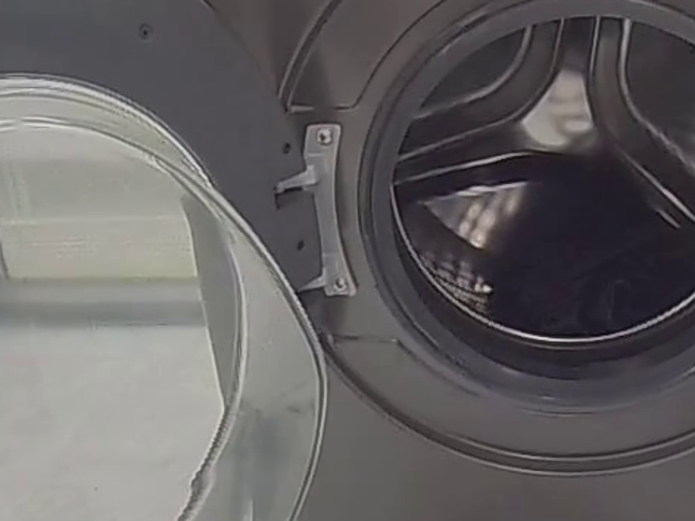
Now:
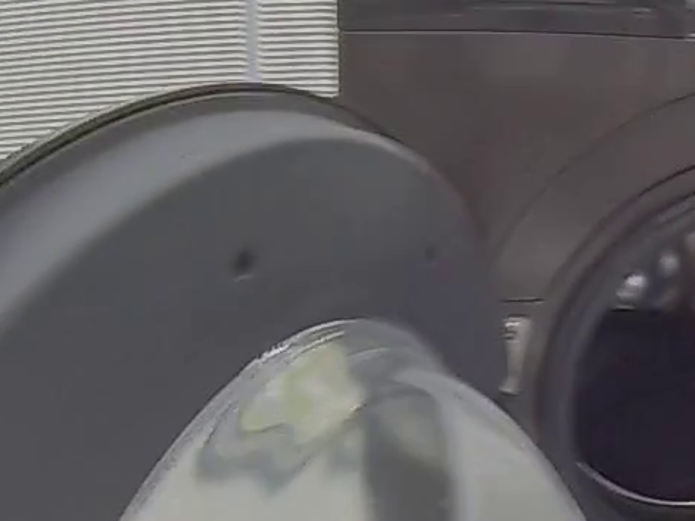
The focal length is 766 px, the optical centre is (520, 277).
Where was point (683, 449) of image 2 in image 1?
[572, 291]
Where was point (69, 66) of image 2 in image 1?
out of view
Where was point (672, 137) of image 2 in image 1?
out of view
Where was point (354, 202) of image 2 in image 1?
out of view
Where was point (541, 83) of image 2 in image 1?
out of view
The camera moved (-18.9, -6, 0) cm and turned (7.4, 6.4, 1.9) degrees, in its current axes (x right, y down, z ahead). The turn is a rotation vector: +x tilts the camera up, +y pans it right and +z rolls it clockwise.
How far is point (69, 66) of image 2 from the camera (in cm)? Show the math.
In image 1: out of view, so can't triangulate
Depth ≈ 109.8 cm
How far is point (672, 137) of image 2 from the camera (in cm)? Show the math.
In image 1: out of view, so can't triangulate
Depth ≈ 48.0 cm
